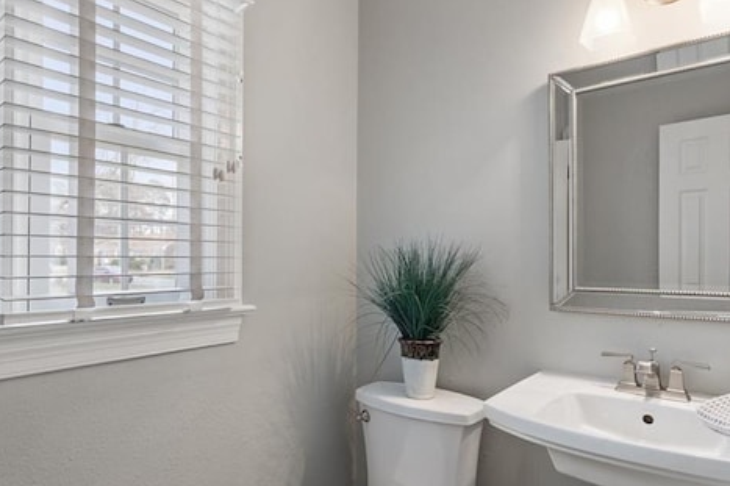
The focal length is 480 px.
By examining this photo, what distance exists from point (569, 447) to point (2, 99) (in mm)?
1410

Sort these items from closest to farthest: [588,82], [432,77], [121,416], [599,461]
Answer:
[599,461] → [121,416] → [588,82] → [432,77]

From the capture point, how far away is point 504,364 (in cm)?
161

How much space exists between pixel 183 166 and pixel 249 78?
1.28 feet

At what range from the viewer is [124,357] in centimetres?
121

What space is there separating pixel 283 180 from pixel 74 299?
77 centimetres

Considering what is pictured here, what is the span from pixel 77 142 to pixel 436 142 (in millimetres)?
1154

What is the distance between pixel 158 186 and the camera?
1316 millimetres

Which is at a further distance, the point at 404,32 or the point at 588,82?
the point at 404,32

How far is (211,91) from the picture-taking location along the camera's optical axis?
1468mm

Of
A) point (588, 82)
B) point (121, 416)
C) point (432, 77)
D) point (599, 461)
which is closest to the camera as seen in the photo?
point (599, 461)

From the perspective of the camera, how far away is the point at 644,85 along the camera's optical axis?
1388 millimetres

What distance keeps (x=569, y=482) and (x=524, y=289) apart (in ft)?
1.93

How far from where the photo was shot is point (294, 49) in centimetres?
174

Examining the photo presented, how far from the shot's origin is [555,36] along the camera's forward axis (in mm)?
1544

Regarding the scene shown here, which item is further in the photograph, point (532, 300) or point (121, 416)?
point (532, 300)

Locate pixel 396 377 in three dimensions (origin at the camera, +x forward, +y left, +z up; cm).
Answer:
(185, -12, -52)

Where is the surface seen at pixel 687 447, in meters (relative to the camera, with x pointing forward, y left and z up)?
(1.15, -0.75, -0.48)

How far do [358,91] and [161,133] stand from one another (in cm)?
93

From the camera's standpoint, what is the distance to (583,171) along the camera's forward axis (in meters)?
1.47

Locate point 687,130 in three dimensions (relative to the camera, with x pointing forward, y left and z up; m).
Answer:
(1.34, -0.86, 0.30)

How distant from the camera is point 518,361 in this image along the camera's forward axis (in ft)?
5.20

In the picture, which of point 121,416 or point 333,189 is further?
point 333,189
